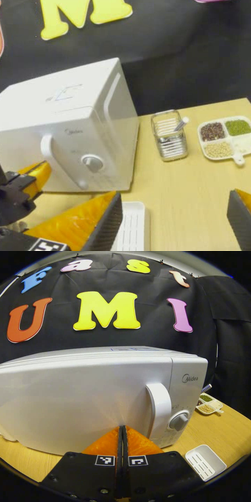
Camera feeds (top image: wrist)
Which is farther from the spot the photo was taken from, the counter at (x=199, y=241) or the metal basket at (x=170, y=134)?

the metal basket

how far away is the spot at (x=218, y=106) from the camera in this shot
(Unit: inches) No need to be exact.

~27in

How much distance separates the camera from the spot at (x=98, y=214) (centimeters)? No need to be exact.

~12cm

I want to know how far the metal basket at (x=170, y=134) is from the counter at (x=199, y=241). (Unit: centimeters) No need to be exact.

~31cm

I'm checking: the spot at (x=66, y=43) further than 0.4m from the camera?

yes

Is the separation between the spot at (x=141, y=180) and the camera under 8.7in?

no

